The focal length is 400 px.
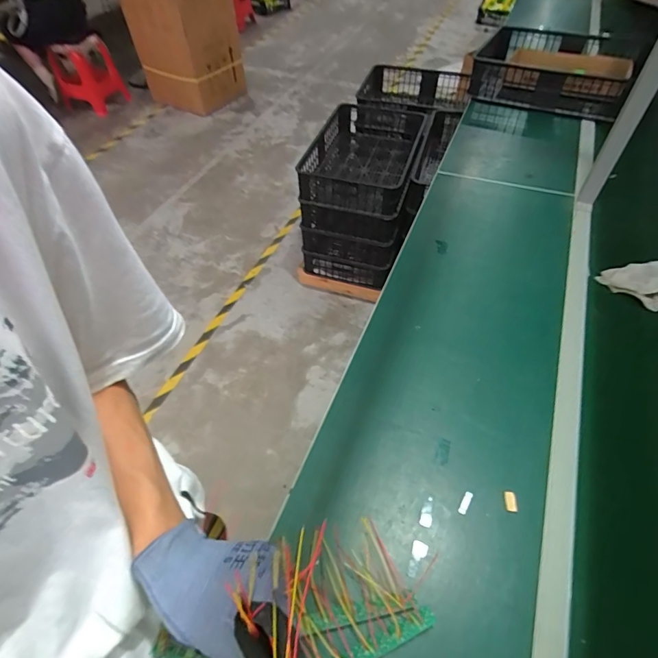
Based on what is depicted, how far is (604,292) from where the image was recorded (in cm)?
95.4

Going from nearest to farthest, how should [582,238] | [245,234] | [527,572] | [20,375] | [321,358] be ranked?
1. [20,375]
2. [527,572]
3. [582,238]
4. [321,358]
5. [245,234]

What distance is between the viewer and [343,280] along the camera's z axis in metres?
1.89

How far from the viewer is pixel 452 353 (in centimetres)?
85.8

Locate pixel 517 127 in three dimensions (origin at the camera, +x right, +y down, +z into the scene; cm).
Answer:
(66.6, -71.2, 141.9)

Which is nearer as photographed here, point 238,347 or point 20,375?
point 20,375

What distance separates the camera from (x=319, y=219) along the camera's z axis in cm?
166.3

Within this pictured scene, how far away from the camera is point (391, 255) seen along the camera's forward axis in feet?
5.45

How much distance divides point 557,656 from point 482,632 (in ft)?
0.30

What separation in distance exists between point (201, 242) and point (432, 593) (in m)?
2.06

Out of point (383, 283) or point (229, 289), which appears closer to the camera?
point (383, 283)

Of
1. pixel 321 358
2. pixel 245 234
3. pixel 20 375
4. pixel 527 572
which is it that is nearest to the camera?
pixel 20 375

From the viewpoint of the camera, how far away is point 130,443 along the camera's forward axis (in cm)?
36.1

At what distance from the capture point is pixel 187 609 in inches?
11.35

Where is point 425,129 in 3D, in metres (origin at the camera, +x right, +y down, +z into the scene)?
(0.449, -0.921, 1.860)

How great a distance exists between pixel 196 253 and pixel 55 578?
6.809 ft

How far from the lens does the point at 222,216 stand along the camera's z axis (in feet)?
8.01

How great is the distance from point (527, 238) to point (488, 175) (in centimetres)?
36.3

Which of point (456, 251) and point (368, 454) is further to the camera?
point (456, 251)

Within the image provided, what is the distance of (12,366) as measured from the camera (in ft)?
0.72

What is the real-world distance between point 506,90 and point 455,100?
517 mm

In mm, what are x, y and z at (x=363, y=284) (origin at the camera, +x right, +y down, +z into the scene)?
(160, -208, 1860)

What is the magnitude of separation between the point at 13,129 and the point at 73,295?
11.8 cm
